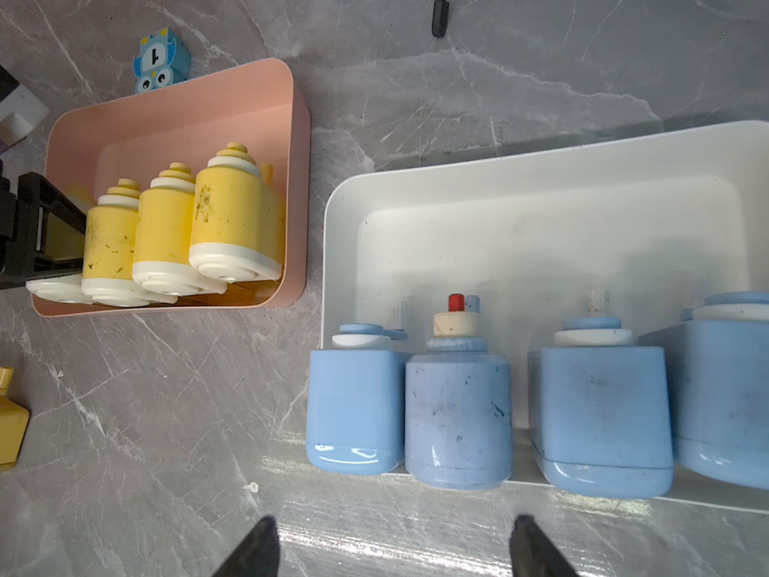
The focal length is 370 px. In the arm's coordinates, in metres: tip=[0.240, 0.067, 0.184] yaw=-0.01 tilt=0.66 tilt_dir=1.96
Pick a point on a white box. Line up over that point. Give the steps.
White box: at (564, 156)
Spot straight below the gripper: (448, 466)
Gap right in the picture ~ 0.064 m
Gap up in the picture ~ 0.163 m
Picture right, in the arm's axes = (cos(yaw), sin(yaw)) = (cos(-0.01), sin(-0.01)) = (1.000, -0.010)
Picture up, in the arm's axes = (-sin(yaw), cos(yaw)) = (0.010, 1.000)
Move = gap right * picture right + gap up * picture up = 0.064 * (1.000, -0.010) + 0.163 * (0.010, 1.000) = (0.066, 0.162) m
Goal = tip + move = (0.240, 0.067) + (0.066, 0.162) = (0.306, 0.229) m
Distance to move = sqrt(0.066**2 + 0.162**2) = 0.175 m
Lined up before moving (within 0.02 m)? 0.175 >= 0.02, so no
